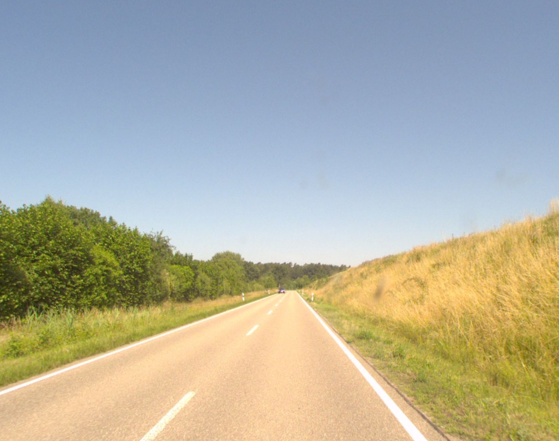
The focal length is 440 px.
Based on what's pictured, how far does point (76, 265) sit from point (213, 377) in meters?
21.0

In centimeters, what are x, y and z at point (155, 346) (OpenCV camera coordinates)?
(-327, 332, 1146)

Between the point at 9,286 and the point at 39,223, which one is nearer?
the point at 9,286

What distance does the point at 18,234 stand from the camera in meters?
19.4

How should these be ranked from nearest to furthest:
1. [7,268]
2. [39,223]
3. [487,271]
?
[487,271] → [7,268] → [39,223]

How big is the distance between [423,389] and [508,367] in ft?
7.66

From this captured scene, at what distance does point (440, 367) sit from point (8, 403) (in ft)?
23.5

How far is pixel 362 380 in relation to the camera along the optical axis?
6853 mm

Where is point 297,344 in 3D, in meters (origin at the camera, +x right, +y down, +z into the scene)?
(0.50, 3.32, 11.57)

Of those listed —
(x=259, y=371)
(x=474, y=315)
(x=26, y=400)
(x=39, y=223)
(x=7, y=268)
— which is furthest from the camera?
(x=39, y=223)

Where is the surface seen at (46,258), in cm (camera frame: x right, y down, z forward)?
(-1239, 209, 2391)

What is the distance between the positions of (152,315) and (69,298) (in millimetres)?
6384

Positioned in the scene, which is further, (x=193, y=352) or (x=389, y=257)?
(x=389, y=257)

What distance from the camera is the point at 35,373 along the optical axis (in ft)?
25.4

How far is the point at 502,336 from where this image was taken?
8.96 metres

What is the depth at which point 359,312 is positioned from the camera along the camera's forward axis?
22.9 metres

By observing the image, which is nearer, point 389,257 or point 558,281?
point 558,281

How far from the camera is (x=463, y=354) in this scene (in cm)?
901

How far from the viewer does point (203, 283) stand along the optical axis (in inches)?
2430

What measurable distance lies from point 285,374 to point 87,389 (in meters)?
3.19

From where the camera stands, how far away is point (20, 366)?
7692mm

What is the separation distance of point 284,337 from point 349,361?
16.3ft

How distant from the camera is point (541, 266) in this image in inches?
451
